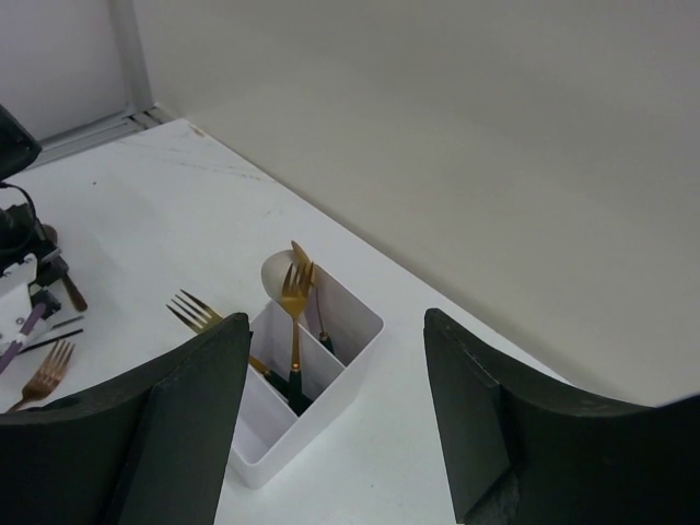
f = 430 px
### Is the box near (323, 416) nearer than 0.2m to the camera or not?
A. Yes B. No
B

### Looking at this photo, is the forks near (293, 290) or point (384, 348) farther from where the picture was taken?
A. the forks near (293, 290) B. point (384, 348)
B

### Depth of point (283, 61) minus depth of point (403, 80)?
A. 0.093m B. 0.160m C. 0.054m D. 0.275m
A

### Now find how far the box near (323, 416) is from the forks near (293, 290).
A. 0.177m B. 0.121m C. 0.258m
B

### What's the front-to-back distance from point (328, 451) to point (398, 205), relative to the camera?
A. 0.083m B. 0.050m C. 0.139m
C

